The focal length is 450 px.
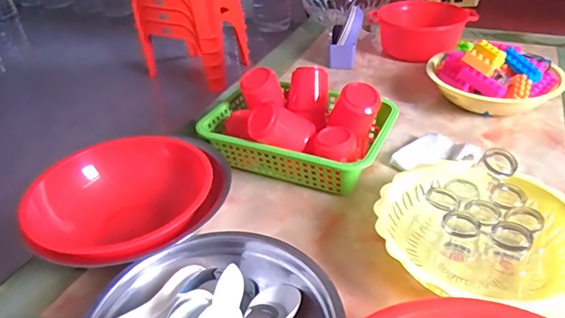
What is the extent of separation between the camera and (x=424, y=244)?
600 millimetres

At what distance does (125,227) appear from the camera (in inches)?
26.84

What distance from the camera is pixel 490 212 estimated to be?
1.748 ft

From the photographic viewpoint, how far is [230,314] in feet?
1.564

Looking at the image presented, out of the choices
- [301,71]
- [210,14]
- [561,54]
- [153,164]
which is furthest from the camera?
[210,14]

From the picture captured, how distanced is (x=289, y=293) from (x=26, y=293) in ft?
1.147

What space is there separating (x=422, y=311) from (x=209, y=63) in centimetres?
184.2

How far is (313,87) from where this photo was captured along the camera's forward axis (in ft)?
2.593

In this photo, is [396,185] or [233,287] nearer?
[233,287]

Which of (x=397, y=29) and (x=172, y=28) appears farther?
(x=172, y=28)

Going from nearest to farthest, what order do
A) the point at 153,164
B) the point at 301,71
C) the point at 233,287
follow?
the point at 233,287 → the point at 153,164 → the point at 301,71

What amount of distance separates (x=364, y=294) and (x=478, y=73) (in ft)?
1.675

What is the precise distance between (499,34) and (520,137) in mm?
534

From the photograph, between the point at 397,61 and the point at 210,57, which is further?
the point at 210,57

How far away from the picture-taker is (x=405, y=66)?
1106 mm

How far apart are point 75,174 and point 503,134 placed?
0.743 metres

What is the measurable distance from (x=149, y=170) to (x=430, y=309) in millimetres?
441

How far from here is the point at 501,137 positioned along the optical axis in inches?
32.49

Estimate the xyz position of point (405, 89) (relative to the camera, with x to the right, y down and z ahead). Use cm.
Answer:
(28.0, -15.8, 102.3)

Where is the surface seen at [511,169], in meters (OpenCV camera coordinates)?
(0.287, 0.013, 0.562)

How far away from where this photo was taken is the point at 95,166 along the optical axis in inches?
26.55

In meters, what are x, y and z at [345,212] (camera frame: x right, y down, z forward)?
(0.094, 0.079, 0.667)

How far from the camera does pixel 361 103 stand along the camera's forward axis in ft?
2.308
